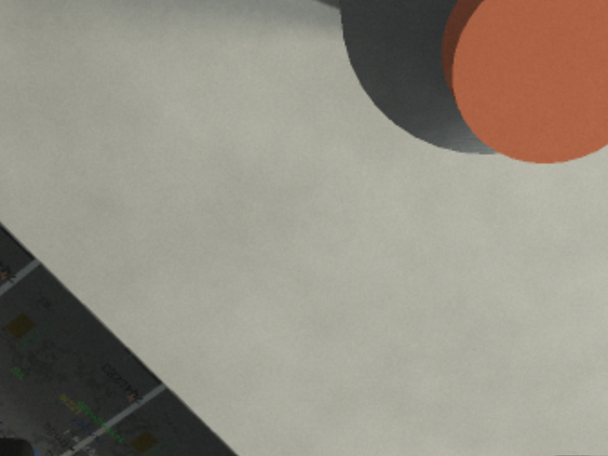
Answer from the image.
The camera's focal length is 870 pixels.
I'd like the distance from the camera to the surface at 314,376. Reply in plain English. It's about 335 millimeters away.
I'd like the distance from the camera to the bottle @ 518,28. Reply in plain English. It's about 126 millimeters away.
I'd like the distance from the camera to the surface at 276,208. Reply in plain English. It's about 305 millimeters away.
